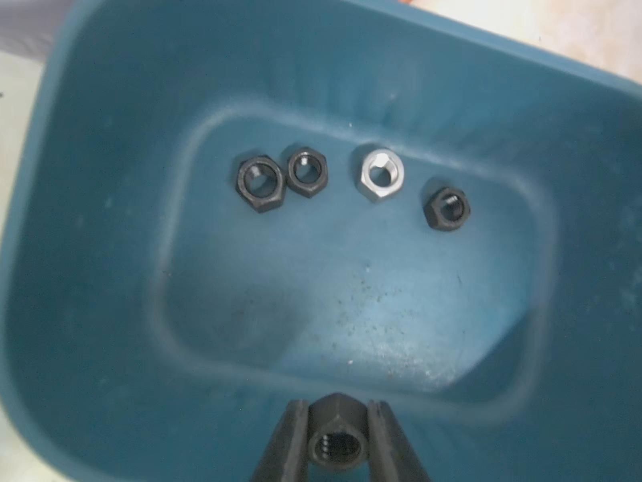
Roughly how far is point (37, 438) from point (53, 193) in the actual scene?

roughly 68 millimetres

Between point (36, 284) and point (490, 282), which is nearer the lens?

Going with point (36, 284).

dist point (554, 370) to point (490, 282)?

approx 51 millimetres

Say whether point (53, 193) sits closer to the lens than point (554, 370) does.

Yes.

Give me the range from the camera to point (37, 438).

About 80 millimetres from the camera.

